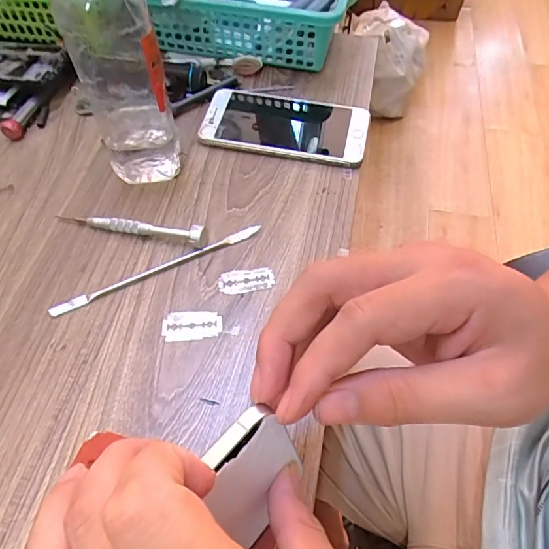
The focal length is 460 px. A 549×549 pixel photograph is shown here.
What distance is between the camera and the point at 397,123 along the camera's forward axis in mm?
1660

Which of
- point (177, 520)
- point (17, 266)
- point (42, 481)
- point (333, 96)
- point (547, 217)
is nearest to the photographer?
point (177, 520)

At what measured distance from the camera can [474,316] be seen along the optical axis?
7.13 inches

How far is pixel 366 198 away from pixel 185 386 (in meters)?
1.208

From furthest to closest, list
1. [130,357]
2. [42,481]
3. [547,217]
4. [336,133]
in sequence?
[547,217]
[336,133]
[130,357]
[42,481]

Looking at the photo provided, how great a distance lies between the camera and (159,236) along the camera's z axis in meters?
0.376

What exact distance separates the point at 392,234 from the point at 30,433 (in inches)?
47.66

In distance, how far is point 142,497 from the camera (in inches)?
4.93

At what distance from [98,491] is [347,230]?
281 millimetres

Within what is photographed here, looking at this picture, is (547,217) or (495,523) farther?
(547,217)

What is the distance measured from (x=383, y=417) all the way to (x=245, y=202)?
0.256m

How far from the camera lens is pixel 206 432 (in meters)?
0.292

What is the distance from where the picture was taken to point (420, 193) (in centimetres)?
144.5

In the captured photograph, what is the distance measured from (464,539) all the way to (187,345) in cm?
27.9

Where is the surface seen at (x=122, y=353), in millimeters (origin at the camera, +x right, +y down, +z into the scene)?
(-107, 55, 321)

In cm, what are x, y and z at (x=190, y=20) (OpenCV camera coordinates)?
(-8.8, -26.5, 47.7)

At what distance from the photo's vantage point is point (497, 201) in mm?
1380

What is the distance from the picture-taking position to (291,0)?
1.642ft

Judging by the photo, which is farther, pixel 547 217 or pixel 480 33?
pixel 480 33

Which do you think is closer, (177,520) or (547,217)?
(177,520)

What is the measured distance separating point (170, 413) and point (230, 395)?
0.132 feet

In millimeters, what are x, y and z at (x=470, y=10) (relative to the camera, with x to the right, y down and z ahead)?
(848, -1143, 1984)

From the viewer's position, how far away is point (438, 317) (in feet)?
0.591
